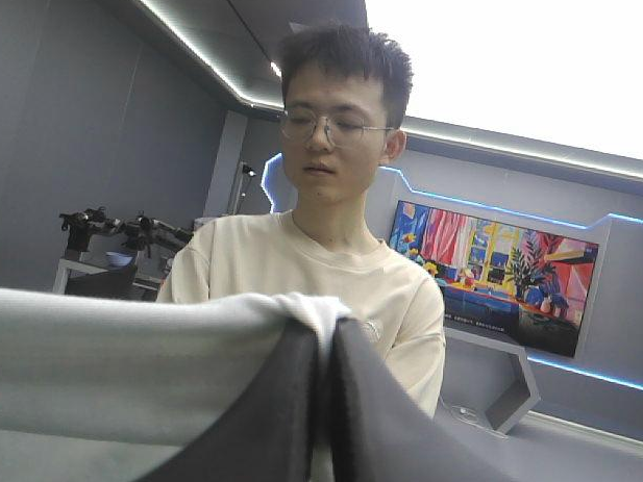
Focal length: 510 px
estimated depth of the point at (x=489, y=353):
4.52 m
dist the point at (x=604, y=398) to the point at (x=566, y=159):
2.08 m
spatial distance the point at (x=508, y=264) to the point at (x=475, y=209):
0.60 m
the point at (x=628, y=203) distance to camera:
4.83 m
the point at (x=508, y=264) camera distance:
4.90 m
